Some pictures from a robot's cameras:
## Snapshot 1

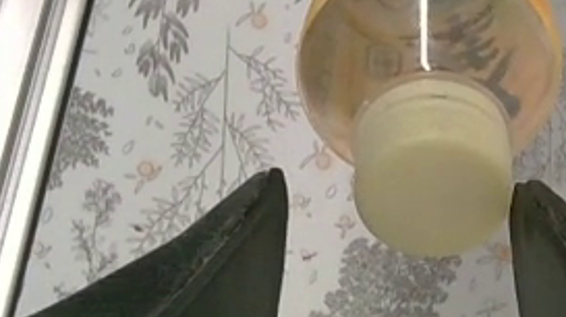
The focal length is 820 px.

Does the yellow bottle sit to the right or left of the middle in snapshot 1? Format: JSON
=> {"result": "right"}
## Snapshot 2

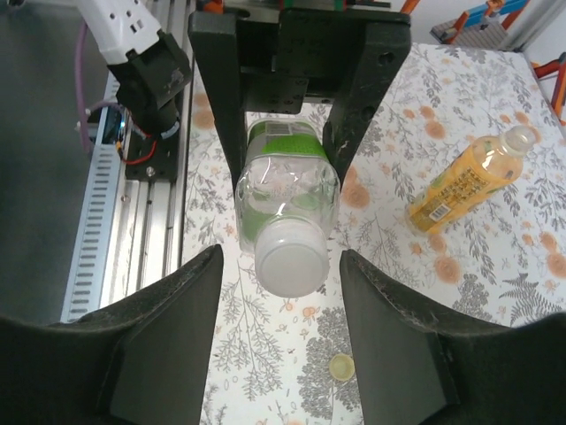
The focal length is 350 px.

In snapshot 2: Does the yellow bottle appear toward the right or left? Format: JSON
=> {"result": "right"}
